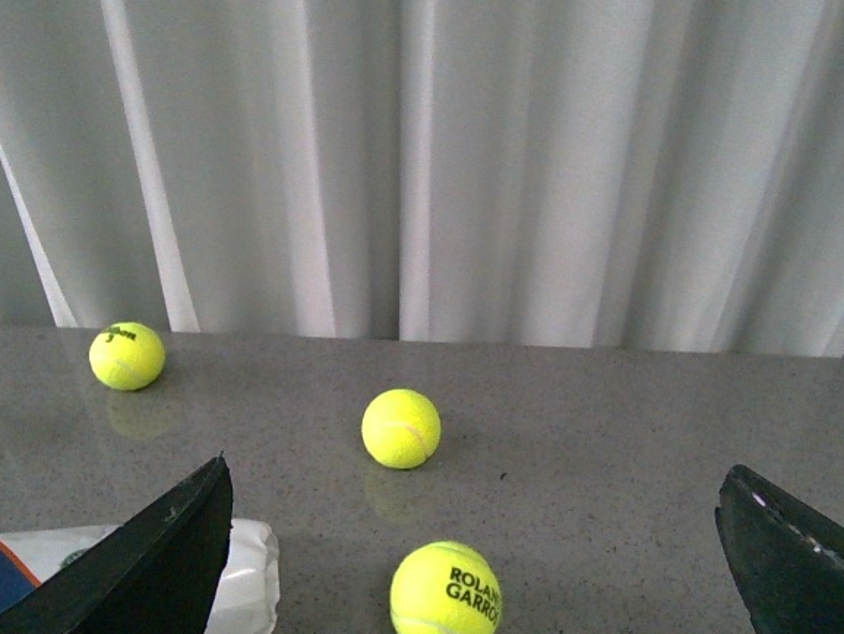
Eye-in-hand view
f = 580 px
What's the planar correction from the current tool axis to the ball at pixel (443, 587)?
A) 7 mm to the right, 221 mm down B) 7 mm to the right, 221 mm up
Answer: A
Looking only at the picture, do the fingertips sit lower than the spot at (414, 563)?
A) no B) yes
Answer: A
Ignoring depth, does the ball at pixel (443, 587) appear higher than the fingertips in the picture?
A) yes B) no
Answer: B
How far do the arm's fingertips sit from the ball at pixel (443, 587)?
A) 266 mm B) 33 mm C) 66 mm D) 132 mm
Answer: A
